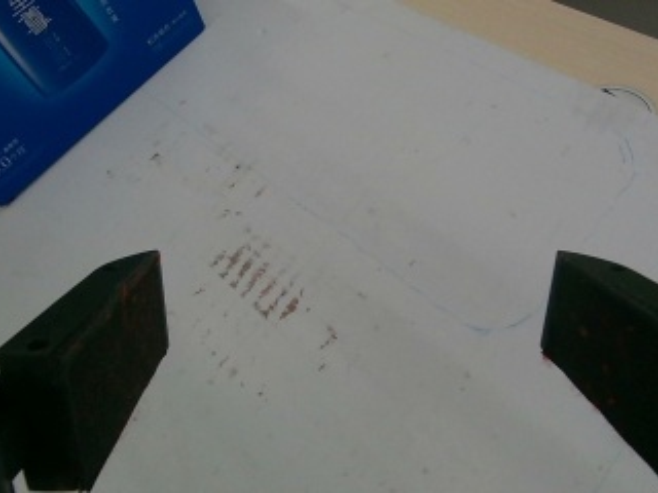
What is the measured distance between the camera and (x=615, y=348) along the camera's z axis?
7.8 centimetres

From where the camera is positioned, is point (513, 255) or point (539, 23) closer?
point (513, 255)

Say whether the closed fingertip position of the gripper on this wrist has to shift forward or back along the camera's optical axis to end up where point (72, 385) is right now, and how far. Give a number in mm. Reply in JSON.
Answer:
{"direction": "back", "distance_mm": 51}

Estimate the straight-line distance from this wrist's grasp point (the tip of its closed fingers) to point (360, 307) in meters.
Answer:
0.153

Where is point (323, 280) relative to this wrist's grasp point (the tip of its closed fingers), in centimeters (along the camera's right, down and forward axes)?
(-0.8, 1.4, 15.8)

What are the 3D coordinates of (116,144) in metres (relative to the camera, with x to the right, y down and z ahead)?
(-0.168, -0.081, 0.346)

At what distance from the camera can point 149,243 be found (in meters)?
0.298

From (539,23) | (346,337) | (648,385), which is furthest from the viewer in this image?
(539,23)

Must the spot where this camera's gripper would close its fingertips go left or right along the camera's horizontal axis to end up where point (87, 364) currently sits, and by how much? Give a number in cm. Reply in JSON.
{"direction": "left", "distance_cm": 4.1}

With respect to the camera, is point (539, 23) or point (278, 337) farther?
point (539, 23)

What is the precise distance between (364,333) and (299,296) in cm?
4.5

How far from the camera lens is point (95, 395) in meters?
0.068

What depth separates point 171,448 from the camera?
24.2cm

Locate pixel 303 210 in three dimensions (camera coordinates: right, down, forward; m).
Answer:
(-0.017, -0.023, 0.292)

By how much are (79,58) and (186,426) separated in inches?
10.85

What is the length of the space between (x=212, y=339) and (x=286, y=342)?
0.148ft

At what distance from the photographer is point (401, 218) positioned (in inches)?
11.12

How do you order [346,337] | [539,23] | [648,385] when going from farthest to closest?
[539,23]
[346,337]
[648,385]

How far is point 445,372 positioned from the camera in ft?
0.795

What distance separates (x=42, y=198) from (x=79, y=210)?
0.039 m

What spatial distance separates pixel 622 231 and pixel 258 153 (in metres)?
0.234

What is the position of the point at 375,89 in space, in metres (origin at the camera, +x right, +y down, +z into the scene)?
(0.034, -0.116, 0.331)

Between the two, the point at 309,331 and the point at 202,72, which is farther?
the point at 202,72

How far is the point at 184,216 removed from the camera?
0.995ft

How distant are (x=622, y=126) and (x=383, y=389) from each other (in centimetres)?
22.8

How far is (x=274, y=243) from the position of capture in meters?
0.284

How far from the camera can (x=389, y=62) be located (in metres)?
0.341
